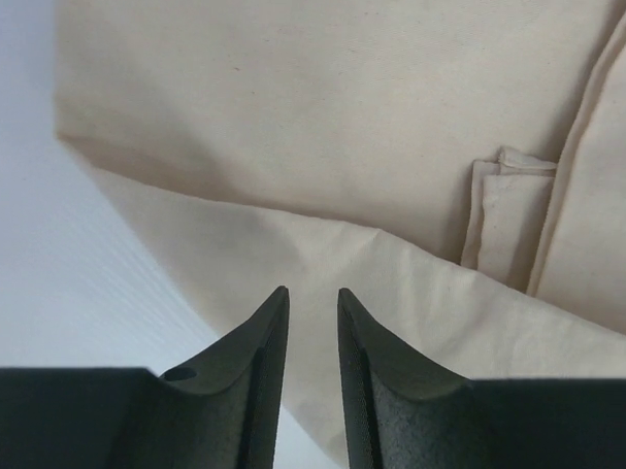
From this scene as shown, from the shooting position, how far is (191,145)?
16.1 centimetres

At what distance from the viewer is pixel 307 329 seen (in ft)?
0.643

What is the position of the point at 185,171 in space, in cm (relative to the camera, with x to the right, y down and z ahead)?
(-5.2, -2.6, 16.4)

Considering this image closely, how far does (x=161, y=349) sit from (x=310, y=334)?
2.88 inches

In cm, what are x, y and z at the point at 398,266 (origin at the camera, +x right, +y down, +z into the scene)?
(3.9, 1.4, 18.1)

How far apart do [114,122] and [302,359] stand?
0.449ft

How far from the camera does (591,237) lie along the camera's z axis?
0.170 m

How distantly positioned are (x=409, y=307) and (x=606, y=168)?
10.5 centimetres

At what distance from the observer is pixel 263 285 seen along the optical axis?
0.187 m

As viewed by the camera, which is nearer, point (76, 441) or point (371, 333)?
point (76, 441)

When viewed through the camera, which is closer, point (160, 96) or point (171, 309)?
point (160, 96)

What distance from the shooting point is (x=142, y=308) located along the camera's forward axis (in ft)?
0.608

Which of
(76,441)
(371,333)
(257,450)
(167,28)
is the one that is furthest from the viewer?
(167,28)

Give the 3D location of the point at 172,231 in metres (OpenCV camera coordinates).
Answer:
(-0.060, -0.001, 0.173)

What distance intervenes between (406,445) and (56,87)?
0.542 feet

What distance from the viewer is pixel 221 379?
6.7 centimetres

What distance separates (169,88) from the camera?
152 millimetres

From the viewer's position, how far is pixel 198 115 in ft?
0.515

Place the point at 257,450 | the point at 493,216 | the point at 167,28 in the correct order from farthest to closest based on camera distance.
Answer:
the point at 493,216 → the point at 167,28 → the point at 257,450

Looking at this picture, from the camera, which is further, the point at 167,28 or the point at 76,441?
the point at 167,28

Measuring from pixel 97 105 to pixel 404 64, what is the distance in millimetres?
119

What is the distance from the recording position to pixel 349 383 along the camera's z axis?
3.85 inches

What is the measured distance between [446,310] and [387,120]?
8.4 cm
